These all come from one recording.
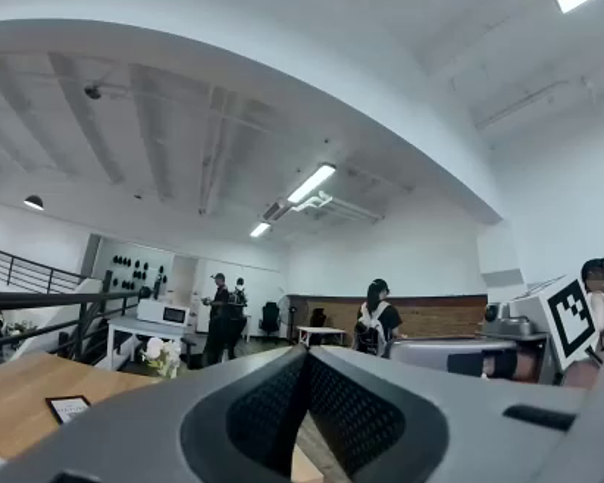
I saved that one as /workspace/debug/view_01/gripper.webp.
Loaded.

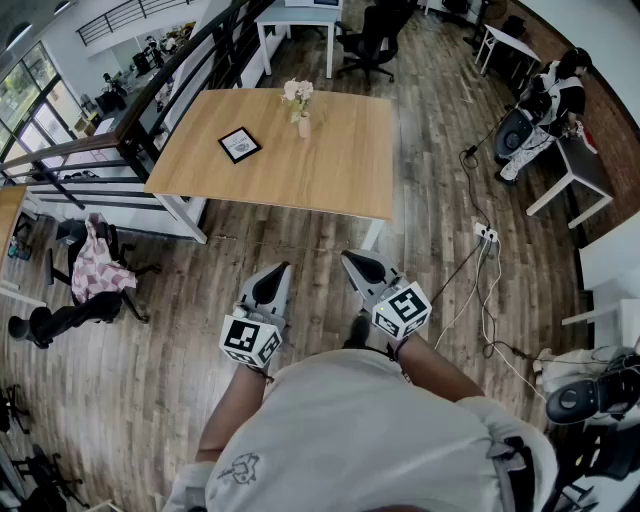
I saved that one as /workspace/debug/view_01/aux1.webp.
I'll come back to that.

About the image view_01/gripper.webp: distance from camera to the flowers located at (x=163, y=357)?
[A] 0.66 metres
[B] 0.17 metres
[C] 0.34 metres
[A] 0.66 metres

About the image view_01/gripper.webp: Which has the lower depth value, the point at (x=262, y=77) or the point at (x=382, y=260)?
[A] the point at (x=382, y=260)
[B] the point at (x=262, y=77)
[B] the point at (x=262, y=77)

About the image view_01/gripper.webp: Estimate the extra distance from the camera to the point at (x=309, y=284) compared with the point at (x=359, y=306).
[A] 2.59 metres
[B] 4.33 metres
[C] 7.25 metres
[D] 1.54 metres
[D] 1.54 metres

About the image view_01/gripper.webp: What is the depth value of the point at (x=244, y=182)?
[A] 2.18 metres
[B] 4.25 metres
[B] 4.25 metres

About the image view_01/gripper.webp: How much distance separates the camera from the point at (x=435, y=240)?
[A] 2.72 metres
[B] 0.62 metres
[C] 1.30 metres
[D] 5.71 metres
[A] 2.72 metres

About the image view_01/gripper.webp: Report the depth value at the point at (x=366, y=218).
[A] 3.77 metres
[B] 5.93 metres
[A] 3.77 metres

